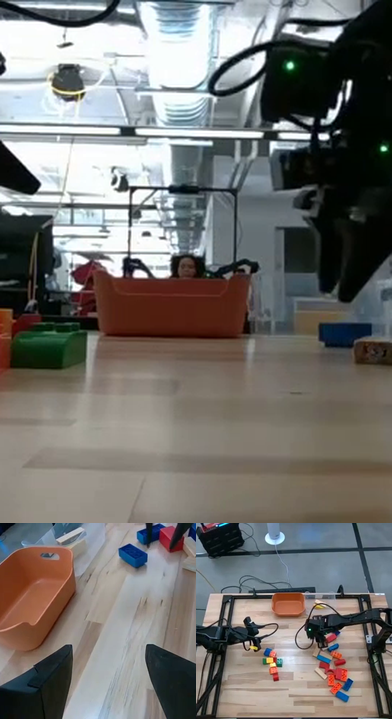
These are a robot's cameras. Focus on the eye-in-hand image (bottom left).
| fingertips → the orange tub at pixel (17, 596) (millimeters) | 333 |
